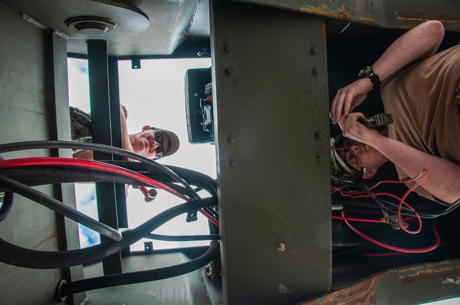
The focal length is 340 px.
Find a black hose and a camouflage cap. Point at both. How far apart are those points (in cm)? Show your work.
Black hose: pixel (140, 273), depth ≈ 87.0 cm
Camouflage cap: pixel (339, 163), depth ≈ 135.9 cm
Offset in the image plane ≈ 71.7 cm
Depth offset = 135.9 - 87.0 = 48.9 cm
Distance = √(offset in the image plane² + depth offset²) = √(71.7² + 48.9²) = 86.8 cm
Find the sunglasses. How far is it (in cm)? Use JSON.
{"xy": [352, 155], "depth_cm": 132.5}
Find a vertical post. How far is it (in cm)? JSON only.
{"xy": [103, 139], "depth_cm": 115.0}
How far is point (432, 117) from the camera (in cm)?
95.3
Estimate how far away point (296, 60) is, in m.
0.86
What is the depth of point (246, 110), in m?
0.83
